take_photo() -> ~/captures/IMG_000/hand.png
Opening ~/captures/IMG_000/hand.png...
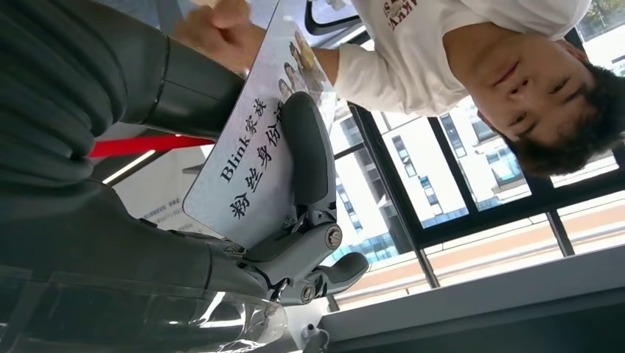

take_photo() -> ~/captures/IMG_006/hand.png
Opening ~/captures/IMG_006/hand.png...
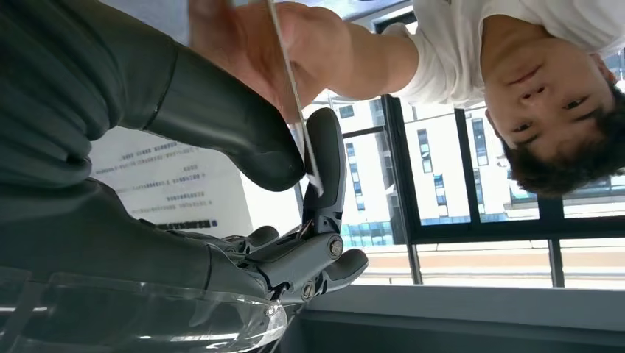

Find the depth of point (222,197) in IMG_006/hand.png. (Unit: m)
Approximately 3.36m.

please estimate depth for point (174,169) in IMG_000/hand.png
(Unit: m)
Point (174,169) in IMG_000/hand.png sits about 3.42m away.

